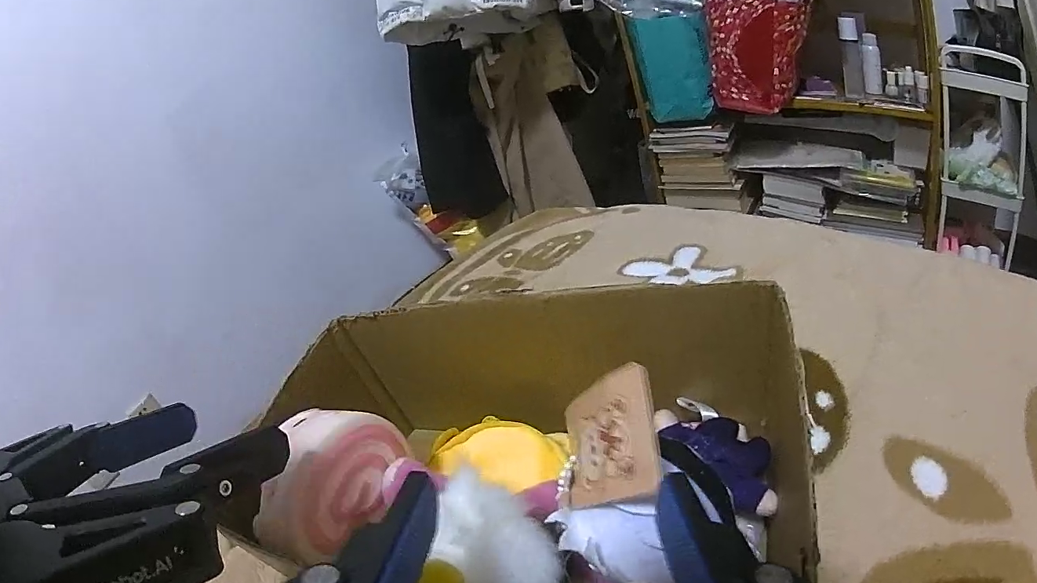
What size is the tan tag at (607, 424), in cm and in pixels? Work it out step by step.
True size ≈ 4.1 cm
Edges: (601, 379), (618, 501)
Apparent size = sqrt((618 - 601)^2 + (501 - 379)^2) = 123 px
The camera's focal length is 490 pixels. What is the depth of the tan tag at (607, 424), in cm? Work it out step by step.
Distance = focal length * true size / apparent size = 490 * 4.1 / 123 = 16.3 cm
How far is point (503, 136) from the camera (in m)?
1.08
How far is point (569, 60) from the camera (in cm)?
100.5
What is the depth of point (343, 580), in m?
0.08
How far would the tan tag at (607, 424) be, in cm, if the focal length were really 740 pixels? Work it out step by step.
Distance = focal length * true size / apparent size = 740 * 4.1 / 123 = 24.7 cm
